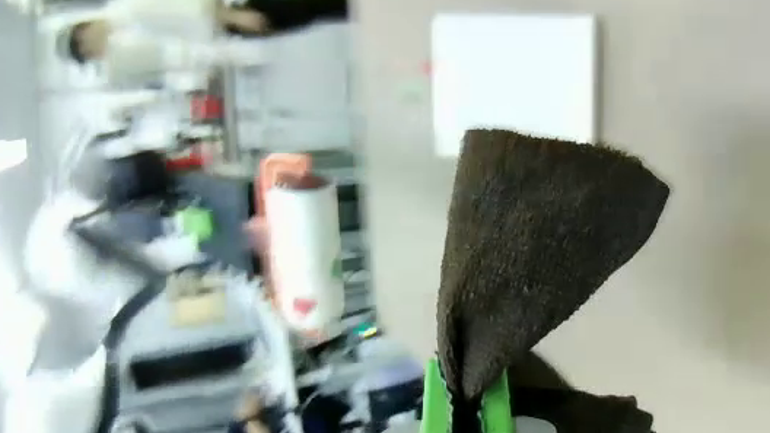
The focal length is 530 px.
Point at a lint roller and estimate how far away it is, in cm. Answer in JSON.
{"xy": [304, 258], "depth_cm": 34.4}
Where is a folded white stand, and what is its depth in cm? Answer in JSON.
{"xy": [515, 77], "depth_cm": 38.8}
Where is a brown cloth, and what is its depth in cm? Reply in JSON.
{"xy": [541, 239], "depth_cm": 12.0}
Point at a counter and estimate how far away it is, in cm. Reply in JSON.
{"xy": [767, 165], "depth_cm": 26.7}
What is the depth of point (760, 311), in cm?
28.4
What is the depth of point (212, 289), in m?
2.772
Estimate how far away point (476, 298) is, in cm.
12.5
